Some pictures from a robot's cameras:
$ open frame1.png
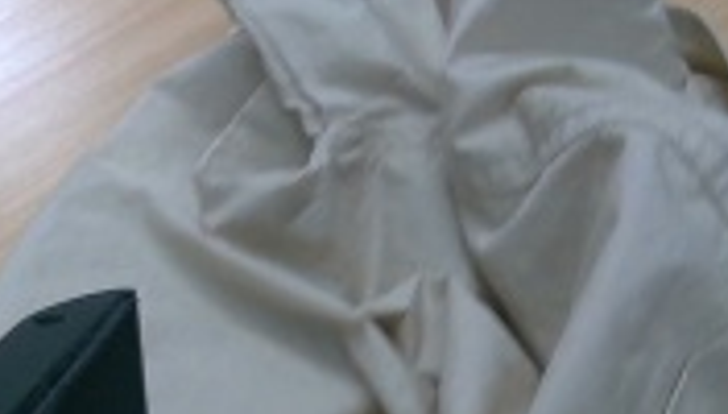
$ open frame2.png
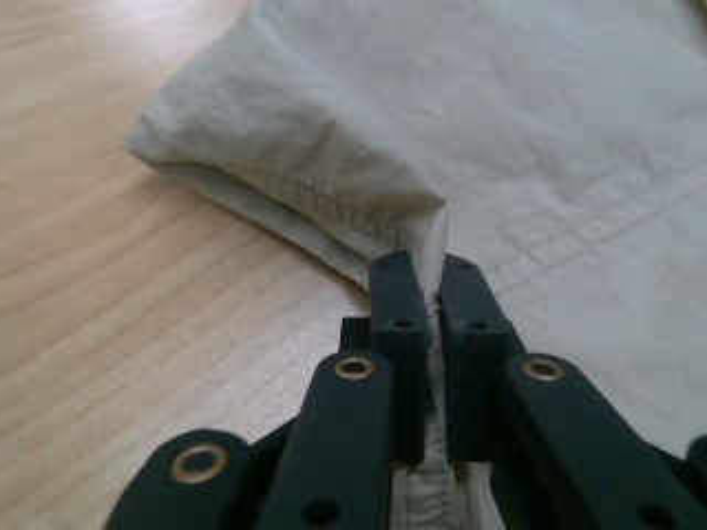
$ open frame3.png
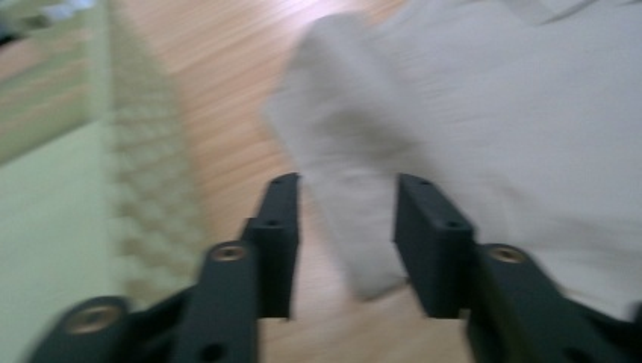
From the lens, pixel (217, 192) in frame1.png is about 22.8 cm away.
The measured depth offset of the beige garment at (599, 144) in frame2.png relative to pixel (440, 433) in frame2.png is 5.6 cm.
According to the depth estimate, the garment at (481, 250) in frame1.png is 20.5 cm from the camera.
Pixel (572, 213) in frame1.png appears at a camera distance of 18.3 cm.
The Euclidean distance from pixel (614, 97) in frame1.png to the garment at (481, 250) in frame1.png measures 4.5 cm.
